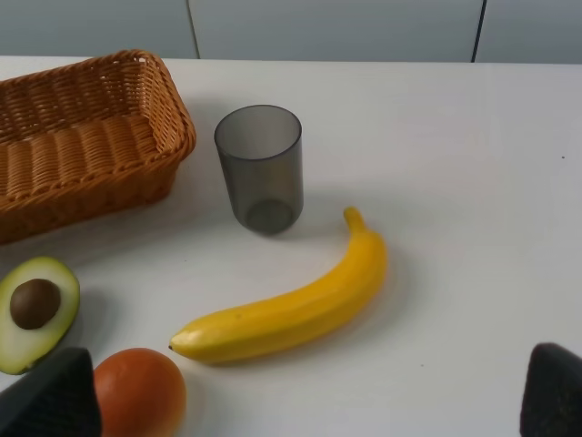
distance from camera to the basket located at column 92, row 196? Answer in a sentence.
Seen from the camera, the basket located at column 92, row 196 lies at a depth of 469mm.
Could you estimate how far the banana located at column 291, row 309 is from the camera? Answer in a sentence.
Seen from the camera, the banana located at column 291, row 309 lies at a depth of 397mm.
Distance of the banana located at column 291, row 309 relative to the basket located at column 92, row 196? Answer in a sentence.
The distance from the basket located at column 92, row 196 to the banana located at column 291, row 309 is 202mm.
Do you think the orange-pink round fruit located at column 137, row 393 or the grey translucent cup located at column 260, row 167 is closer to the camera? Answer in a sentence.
Of the orange-pink round fruit located at column 137, row 393 and the grey translucent cup located at column 260, row 167, the one in front from the camera's view is the orange-pink round fruit.
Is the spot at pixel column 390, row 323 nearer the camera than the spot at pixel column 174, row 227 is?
yep
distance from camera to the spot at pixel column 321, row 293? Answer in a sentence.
The z-distance from the camera to the spot at pixel column 321, row 293 is 405mm.
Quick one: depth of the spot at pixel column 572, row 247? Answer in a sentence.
From where the picture was taken, the spot at pixel column 572, row 247 is about 460mm away.
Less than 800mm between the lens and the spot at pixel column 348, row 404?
yep
